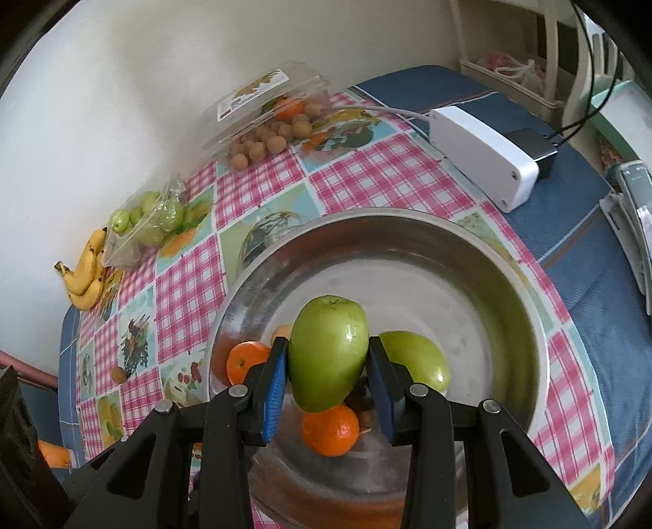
> Of the point at (x=250, y=379) and the point at (x=406, y=268), which lies nearer to the camera?
The point at (x=250, y=379).
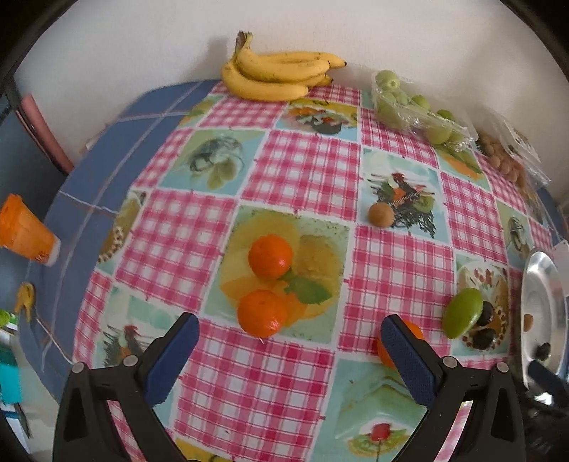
> Of the point at (x=312, y=307) and the point at (x=394, y=86), which lies nearer to the camera?
The point at (x=312, y=307).
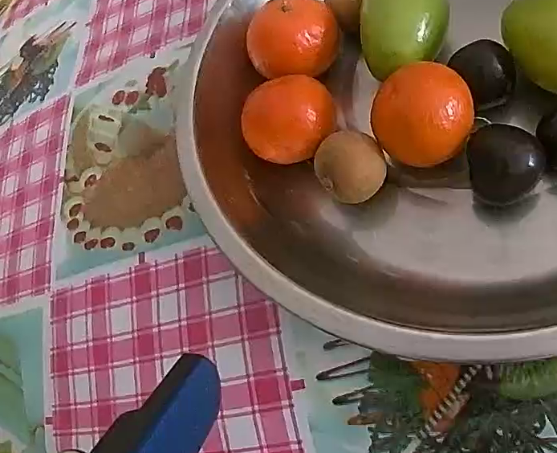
> Of the point at (x=298, y=29) and the point at (x=393, y=136), which lies nearer to the camera?
The point at (x=393, y=136).
